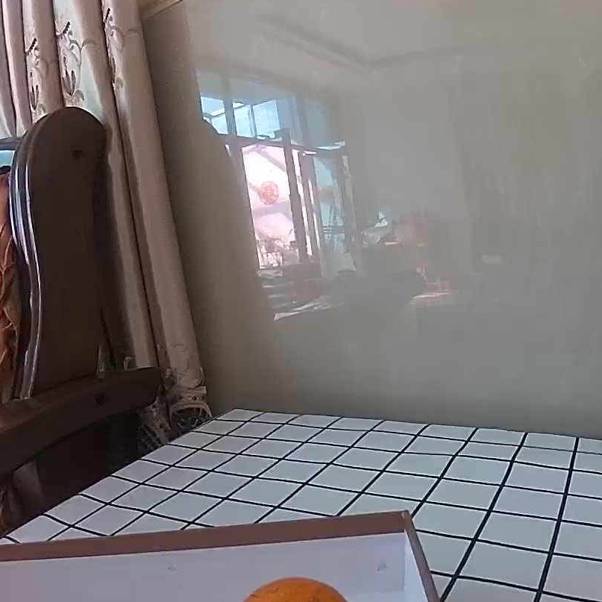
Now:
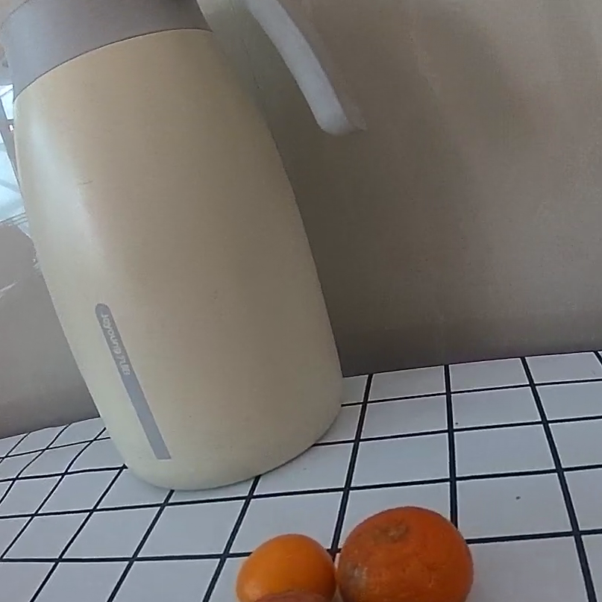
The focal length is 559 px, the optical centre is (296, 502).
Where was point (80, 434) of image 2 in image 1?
[553, 443]
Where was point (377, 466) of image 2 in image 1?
out of view
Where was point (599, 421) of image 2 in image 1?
out of view
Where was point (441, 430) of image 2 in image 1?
out of view
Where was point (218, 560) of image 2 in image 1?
out of view
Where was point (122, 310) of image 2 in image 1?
out of view
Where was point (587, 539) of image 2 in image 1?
out of view
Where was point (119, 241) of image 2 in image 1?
out of view
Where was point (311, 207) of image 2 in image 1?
out of view
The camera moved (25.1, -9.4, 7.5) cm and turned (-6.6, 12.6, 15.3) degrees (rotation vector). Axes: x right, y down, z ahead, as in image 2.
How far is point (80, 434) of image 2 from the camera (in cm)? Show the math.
In image 1: (553, 443)
Lens distortion: too large to triangulate
Depth by eye ~ 38.7 cm
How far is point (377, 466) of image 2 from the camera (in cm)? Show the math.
In image 1: out of view, so can't triangulate
Depth by eye ~ 25.7 cm
